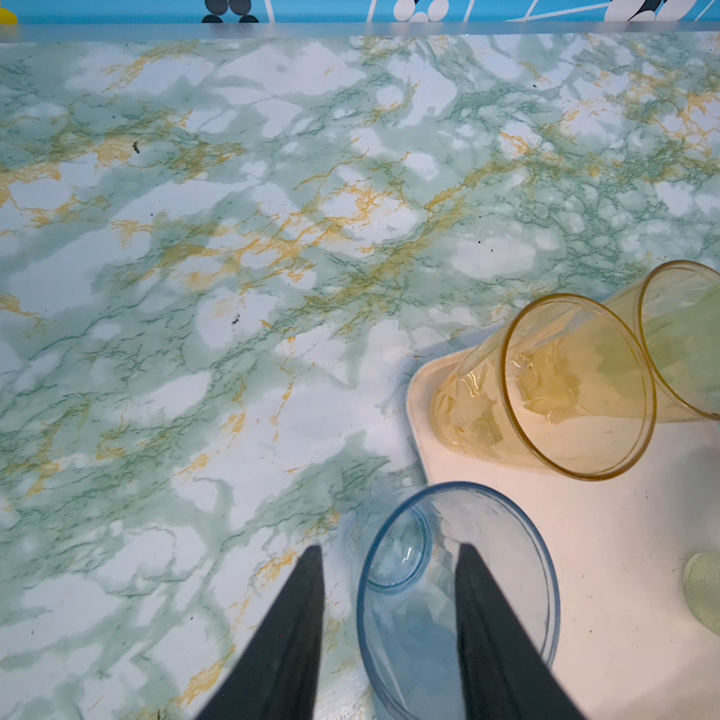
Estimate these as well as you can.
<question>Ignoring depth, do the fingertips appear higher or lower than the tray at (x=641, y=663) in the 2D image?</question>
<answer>higher</answer>
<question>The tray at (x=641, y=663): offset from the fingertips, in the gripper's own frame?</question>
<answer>19.5 cm right, 25.4 cm down and 10.5 cm forward</answer>
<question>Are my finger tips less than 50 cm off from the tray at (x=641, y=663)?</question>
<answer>yep</answer>
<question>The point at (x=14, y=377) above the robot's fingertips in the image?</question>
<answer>yep</answer>
